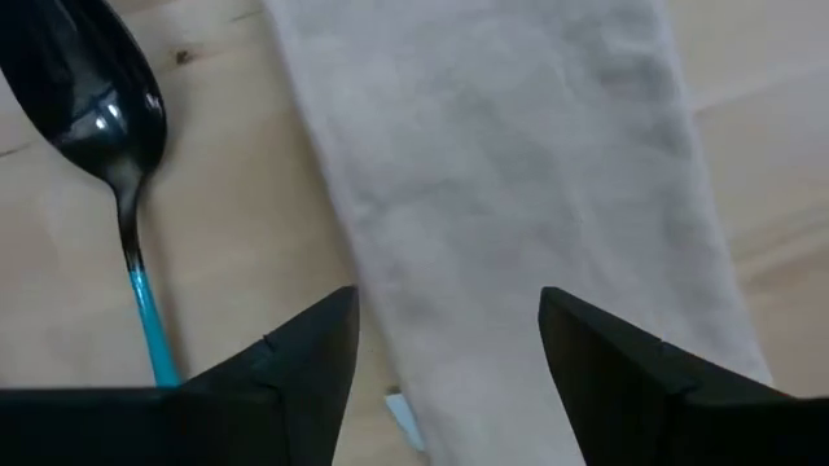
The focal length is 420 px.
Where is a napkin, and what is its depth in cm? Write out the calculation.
Location: (518, 170)
Edge pixels: (354, 253), (701, 153)
Apparent span = sqrt((701 - 354)^2 + (253 - 153)^2) = 361 px
Real span ≈ 12.9 cm
Distance = focal length * real span / apparent span = 420 * 12.9 / 361 = 15.0 cm
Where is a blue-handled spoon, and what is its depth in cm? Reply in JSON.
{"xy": [110, 130], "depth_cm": 12.6}
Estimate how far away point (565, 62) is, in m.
0.141
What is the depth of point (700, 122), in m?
0.148
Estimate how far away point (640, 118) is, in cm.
14.5
